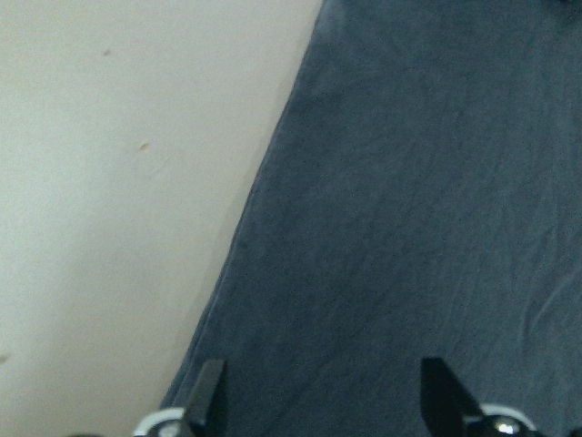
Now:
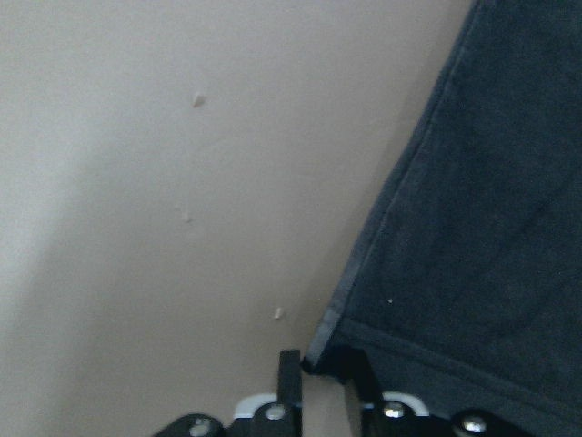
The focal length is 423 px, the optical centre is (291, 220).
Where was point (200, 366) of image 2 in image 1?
out of view
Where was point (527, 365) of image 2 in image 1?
out of view
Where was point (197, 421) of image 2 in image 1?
on the gripper
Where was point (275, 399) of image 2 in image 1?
on the gripper
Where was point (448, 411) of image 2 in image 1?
out of view
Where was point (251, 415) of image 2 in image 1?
on the gripper
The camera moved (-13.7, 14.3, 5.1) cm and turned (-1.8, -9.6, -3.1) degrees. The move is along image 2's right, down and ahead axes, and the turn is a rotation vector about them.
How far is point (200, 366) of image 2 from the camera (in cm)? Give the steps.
Same point in image 1: out of view, so can't triangulate
Estimated depth ≈ 17.5 cm
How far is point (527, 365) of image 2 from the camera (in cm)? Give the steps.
Same point in image 1: out of view, so can't triangulate
Estimated depth ≈ 18.6 cm
